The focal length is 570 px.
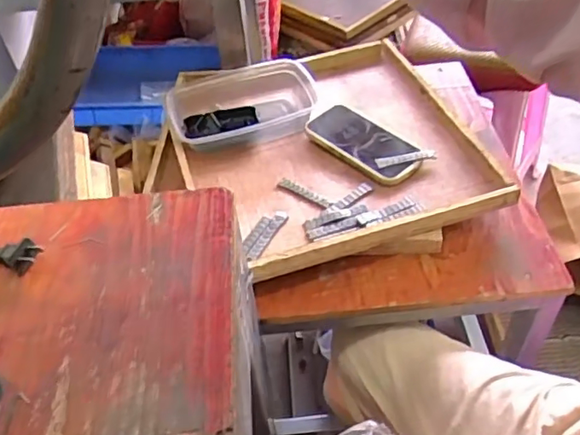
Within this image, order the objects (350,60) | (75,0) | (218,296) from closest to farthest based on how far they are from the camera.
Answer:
1. (75,0)
2. (218,296)
3. (350,60)

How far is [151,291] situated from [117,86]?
114.1 cm

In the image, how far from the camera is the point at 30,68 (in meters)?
0.280

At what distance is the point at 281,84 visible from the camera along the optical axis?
0.921m

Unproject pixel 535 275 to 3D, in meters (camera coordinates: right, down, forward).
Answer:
(0.291, 0.068, 0.681)

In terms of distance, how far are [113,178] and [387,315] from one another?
1.405 ft

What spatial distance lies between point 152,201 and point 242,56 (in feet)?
1.973

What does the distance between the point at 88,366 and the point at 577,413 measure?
439 millimetres

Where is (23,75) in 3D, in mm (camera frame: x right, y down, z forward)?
(-132, -70, 283)

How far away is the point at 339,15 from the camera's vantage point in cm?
159.6

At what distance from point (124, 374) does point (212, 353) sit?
0.207 feet

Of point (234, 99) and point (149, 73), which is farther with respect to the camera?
point (149, 73)

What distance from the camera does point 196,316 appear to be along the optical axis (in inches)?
16.64

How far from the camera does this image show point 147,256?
46.6 centimetres

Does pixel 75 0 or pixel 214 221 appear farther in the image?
pixel 214 221

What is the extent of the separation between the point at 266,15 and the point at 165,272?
1293 mm

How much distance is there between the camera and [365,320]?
0.695 m

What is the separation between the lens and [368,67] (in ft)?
3.083

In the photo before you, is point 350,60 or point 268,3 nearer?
point 350,60

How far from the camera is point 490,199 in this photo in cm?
70.7

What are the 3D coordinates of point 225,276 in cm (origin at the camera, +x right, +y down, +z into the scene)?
(-5.0, 4.6, 44.8)

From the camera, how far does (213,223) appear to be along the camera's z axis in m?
0.489

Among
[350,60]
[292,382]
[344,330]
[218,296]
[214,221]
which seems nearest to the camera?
[218,296]
